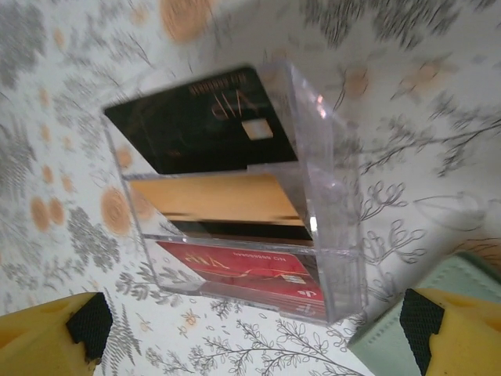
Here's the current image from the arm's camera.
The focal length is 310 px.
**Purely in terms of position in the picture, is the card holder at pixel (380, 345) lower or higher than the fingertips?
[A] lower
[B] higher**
[A]

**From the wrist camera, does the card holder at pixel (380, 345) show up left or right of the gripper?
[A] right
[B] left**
[A]

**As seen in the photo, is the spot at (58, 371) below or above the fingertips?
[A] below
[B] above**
[A]

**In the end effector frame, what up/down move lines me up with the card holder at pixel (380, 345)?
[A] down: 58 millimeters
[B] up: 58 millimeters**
[A]

